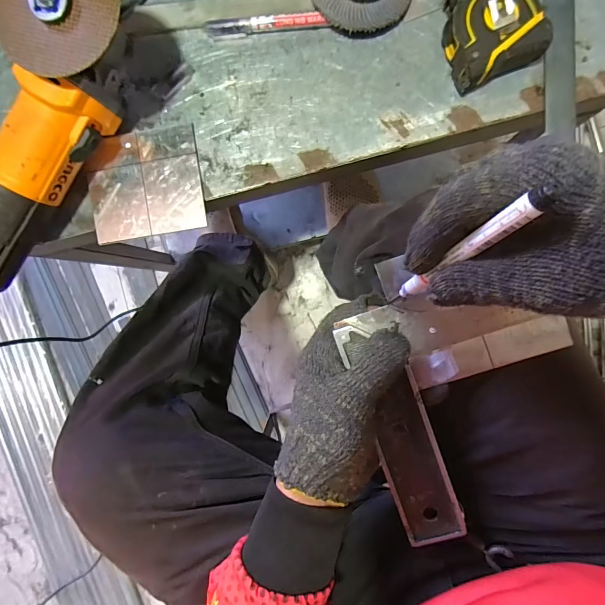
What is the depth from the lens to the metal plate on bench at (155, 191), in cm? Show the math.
Edges: (88, 193), (201, 175)
True size across the line of sight ≈ 11.0 cm
Size in the image = √((201 − 88)² + (193 − 175)²) = 114 px
Focal length ≈ 370 px
Depth = focal length × true size / size in the image = 370 × 11.0 / 114 = 35.7 cm
